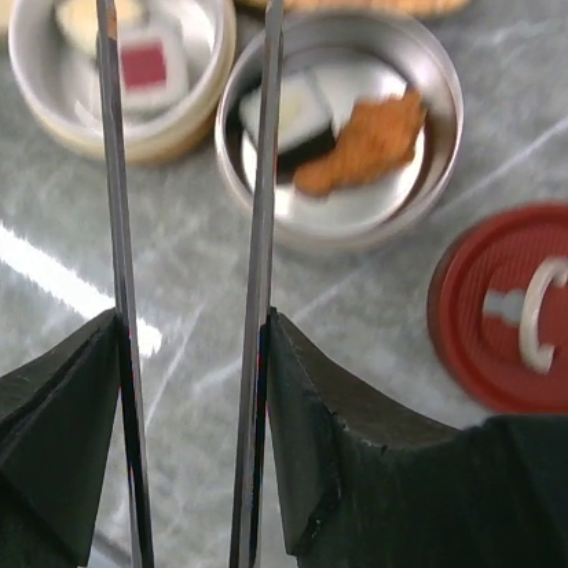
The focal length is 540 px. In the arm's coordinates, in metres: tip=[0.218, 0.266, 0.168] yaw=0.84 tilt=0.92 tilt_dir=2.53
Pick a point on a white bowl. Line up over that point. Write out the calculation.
White bowl: pixel (167, 142)
Going straight down, the gripper lands at: (249, 299)
Offset right in the image ≈ -0.037 m
Offset up in the image ≈ 0.080 m
Image right, in the arm's axes = (cos(yaw), sin(yaw)) = (cos(0.84), sin(0.84)) = (0.667, 0.745)
Image up, in the arm's axes = (-sin(yaw), cos(yaw)) = (-0.745, 0.667)
Move = offset right · image right + offset up · image up = -0.037 · (0.667, 0.745) + 0.080 · (-0.745, 0.667) = (-0.084, 0.026) m
Goal = tip + move = (0.218, 0.266) + (-0.084, 0.026) = (0.134, 0.292) m
Length of the move = √((-0.084)² + 0.026²) = 0.088 m
Lined up already (within 0.02 m)? 0.088 ≥ 0.02, so no
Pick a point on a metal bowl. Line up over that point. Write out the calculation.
Metal bowl: pixel (449, 123)
Going straight down, the gripper lands at: (249, 299)
Offset right in the image ≈ 0.098 m
Offset up in the image ≈ 0.085 m
Image right, in the arm's axes = (cos(yaw), sin(yaw)) = (cos(0.84), sin(0.84)) = (0.667, 0.745)
Image up, in the arm's axes = (-sin(yaw), cos(yaw)) = (-0.745, 0.667)
Move = offset right · image right + offset up · image up = 0.098 · (0.667, 0.745) + 0.085 · (-0.745, 0.667) = (0.002, 0.130) m
Goal = tip + move = (0.218, 0.266) + (0.002, 0.130) = (0.220, 0.396) m
Length of the move = √(0.002² + 0.130²) = 0.130 m
Lined up already (within 0.02 m)? 0.130 ≥ 0.02, so no
